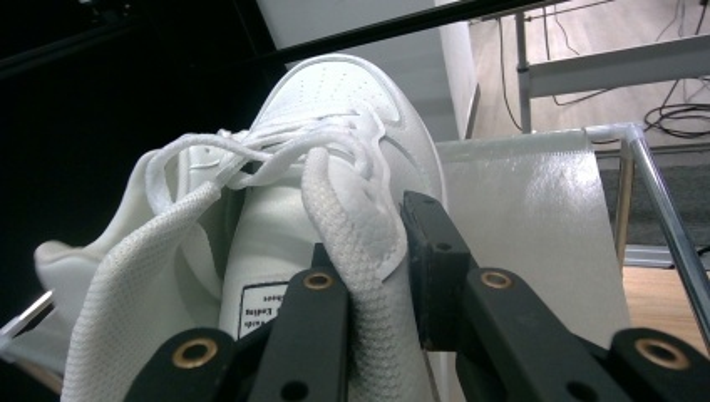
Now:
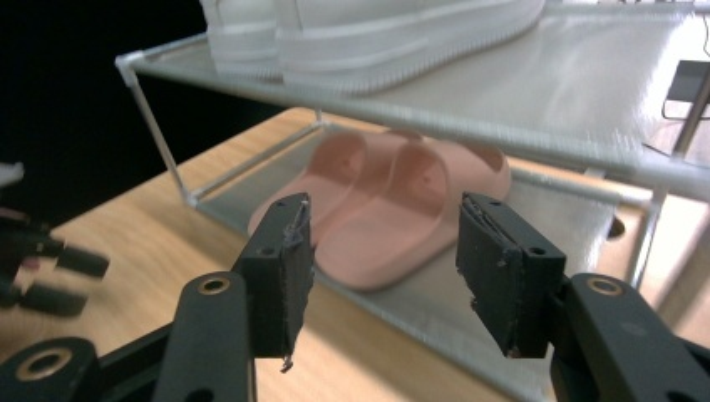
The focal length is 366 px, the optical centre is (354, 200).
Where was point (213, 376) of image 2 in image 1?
on the gripper
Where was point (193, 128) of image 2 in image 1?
hidden
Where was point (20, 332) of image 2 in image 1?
out of view
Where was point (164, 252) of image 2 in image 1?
out of view
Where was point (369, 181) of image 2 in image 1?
hidden
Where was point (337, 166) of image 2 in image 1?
hidden
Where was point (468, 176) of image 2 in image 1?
hidden
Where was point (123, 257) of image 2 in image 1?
out of view
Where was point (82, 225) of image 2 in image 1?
out of view
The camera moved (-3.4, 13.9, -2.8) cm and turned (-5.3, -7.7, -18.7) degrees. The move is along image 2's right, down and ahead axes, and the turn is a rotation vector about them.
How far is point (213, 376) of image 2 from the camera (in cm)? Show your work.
Same point in image 1: it moves with the camera, so can't triangulate
Depth by eye ≈ 4.9 cm
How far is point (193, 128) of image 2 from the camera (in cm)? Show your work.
Same point in image 1: hidden, so can't triangulate
Depth by eye ≈ 116.2 cm
